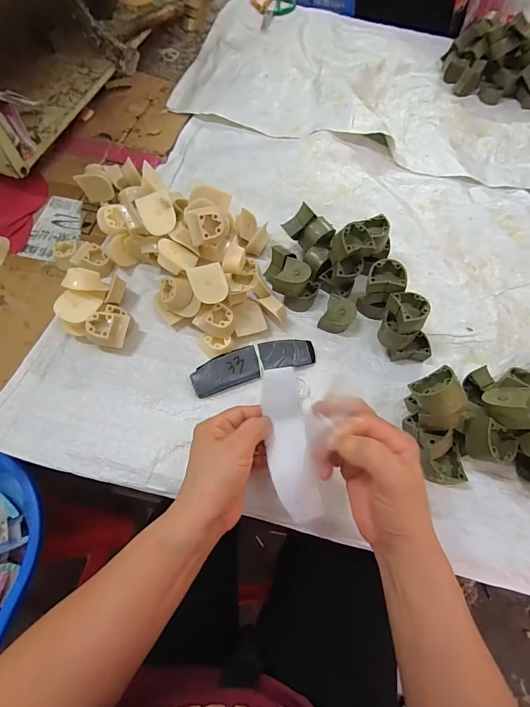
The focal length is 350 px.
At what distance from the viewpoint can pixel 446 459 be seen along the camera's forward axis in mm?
391

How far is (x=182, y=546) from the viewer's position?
265 millimetres

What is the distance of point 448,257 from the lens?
541mm

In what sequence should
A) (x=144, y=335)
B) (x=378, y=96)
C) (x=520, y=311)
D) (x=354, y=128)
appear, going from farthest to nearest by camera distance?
(x=378, y=96), (x=354, y=128), (x=520, y=311), (x=144, y=335)

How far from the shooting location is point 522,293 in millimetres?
525

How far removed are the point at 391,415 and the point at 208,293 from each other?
0.267 metres

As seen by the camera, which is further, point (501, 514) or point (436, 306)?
point (436, 306)

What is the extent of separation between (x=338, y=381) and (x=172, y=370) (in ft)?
0.736

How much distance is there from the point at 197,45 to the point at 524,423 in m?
0.963

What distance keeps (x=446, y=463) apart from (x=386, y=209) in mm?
406

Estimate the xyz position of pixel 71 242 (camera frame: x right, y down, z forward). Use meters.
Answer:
(-0.270, -0.154, 0.487)

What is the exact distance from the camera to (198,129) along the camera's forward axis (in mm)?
641

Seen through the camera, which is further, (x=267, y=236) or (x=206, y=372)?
(x=267, y=236)

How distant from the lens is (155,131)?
0.631 meters

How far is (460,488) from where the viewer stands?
0.386 meters

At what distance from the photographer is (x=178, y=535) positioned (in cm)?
26.6

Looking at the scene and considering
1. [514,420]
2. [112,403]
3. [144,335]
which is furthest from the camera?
[144,335]

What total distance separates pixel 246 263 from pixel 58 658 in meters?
0.434

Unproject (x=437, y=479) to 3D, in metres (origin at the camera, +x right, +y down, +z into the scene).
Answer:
(0.187, 0.137, 0.378)

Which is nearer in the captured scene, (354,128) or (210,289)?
(210,289)

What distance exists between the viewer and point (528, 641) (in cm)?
89.3

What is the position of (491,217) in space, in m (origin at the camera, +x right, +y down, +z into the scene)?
(0.376, -0.226, 0.581)

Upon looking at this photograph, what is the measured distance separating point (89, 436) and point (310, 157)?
1.774 ft
